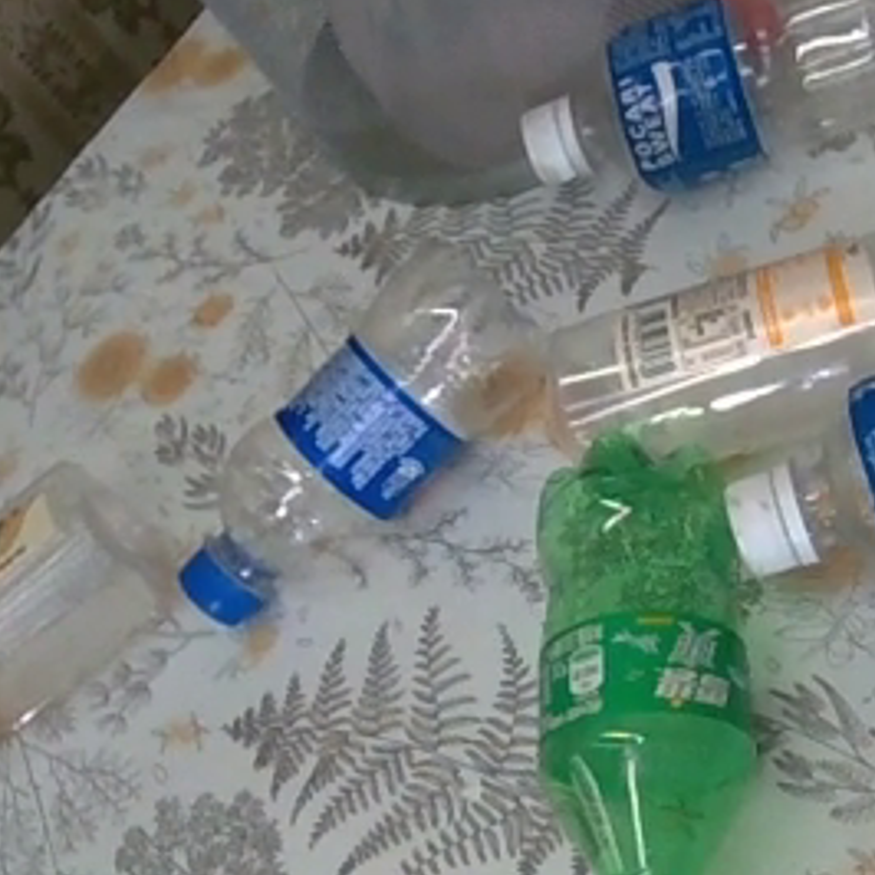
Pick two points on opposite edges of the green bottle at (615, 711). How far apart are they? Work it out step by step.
Physical span ≈ 5.6 cm
Edge pixels: (543, 713), (747, 710)
Apparent span = √((747 − 543)² + (713 − 710)²) = 204 px
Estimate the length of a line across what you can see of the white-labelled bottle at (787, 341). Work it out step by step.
Physical span ≈ 5.3 cm
Edge pixels: (765, 267), (813, 428)
Apparent span = √((813 − 765)² + (428 − 267)²) = 168 px
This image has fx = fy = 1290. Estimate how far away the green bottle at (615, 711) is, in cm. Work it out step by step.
Distance from the camera = focal length × physical span / apparent span = 1290 × 5.6 / 204 = 35.4 cm
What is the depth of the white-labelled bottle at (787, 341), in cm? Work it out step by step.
Distance from the camera = focal length × physical span / apparent span = 1290 × 5.3 / 168 = 40.7 cm
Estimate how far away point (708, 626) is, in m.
0.358
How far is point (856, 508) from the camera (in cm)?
36.8
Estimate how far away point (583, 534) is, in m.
0.380
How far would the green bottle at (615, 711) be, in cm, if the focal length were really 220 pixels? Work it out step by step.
Distance from the camera = focal length × physical span / apparent span = 220 × 5.6 / 204 = 6.0 cm
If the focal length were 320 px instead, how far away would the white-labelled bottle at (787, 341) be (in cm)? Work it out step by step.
Distance from the camera = focal length × physical span / apparent span = 320 × 5.3 / 168 = 10.1 cm
